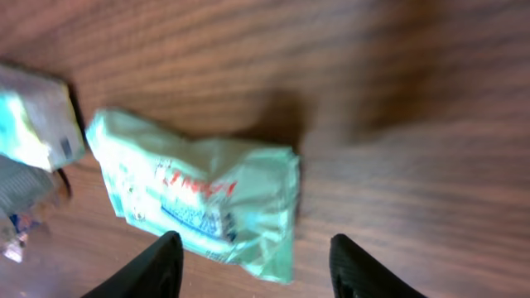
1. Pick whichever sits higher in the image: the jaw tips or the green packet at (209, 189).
the green packet at (209, 189)
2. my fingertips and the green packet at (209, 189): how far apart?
3.0 cm
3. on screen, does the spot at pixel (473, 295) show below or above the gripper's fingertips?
below
